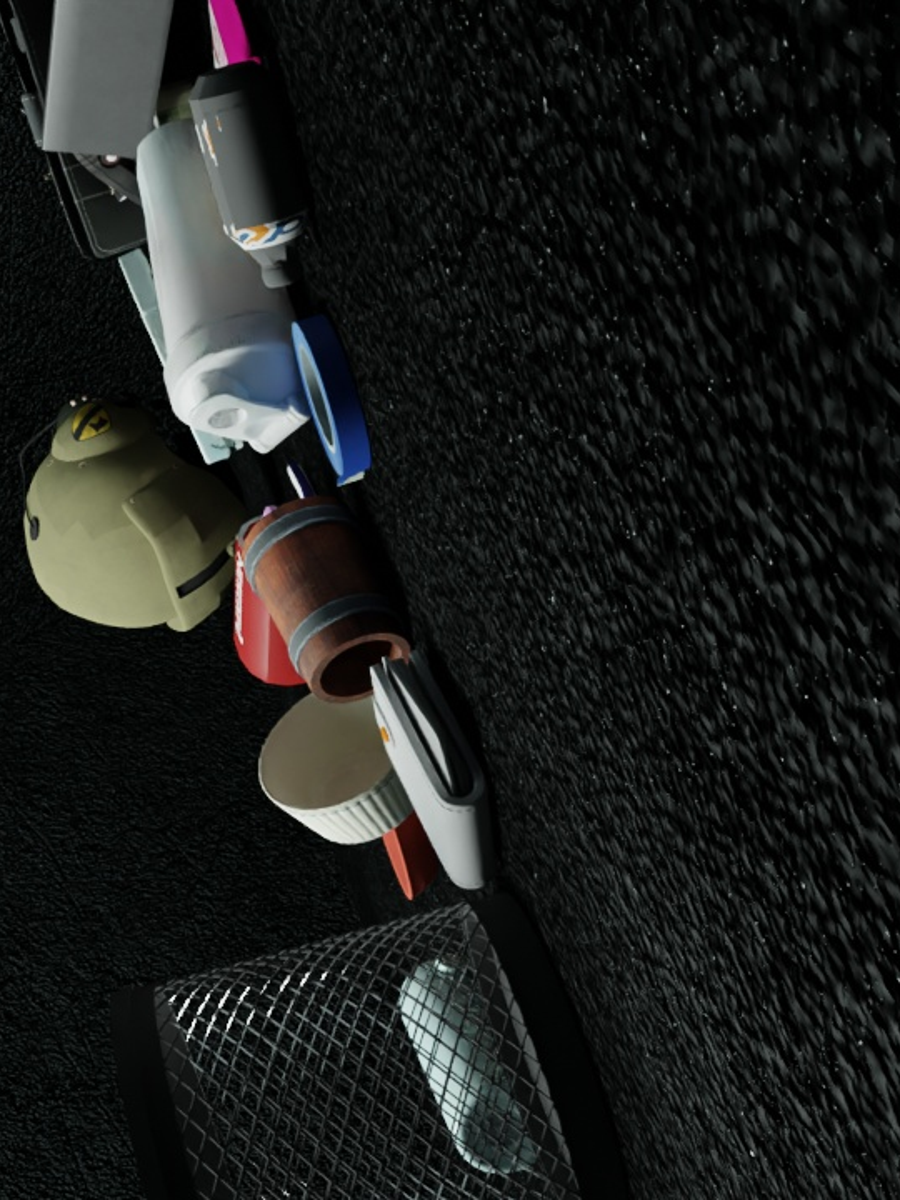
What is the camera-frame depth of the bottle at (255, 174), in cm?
78.1
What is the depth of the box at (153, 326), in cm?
111.6
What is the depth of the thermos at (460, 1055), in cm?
107.1
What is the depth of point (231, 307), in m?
0.925
